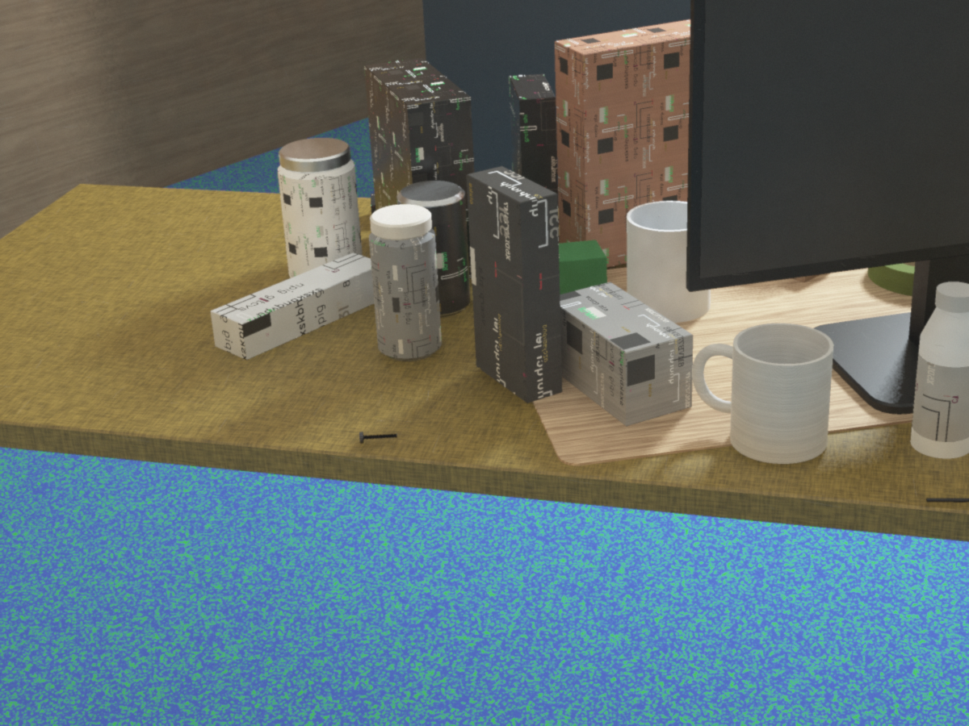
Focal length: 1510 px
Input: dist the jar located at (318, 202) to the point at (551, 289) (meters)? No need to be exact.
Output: 0.3
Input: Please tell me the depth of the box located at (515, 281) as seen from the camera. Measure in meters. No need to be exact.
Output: 1.3
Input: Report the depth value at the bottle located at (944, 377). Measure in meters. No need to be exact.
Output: 1.2
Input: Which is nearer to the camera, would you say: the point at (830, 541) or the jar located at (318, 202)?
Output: jar located at (318, 202)
